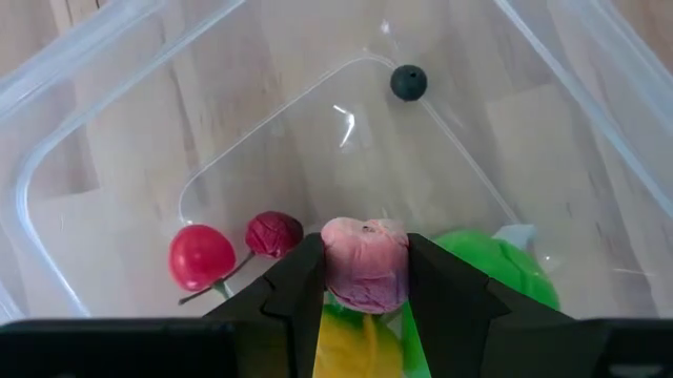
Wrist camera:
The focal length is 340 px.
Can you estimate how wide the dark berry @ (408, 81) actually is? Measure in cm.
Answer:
1.5
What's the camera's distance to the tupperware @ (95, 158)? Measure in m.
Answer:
0.151
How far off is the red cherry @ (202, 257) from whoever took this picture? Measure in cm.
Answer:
13.2
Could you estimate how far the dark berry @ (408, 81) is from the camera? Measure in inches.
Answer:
5.6
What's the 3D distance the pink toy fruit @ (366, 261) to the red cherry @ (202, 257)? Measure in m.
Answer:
0.072
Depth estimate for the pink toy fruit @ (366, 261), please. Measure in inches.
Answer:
3.7
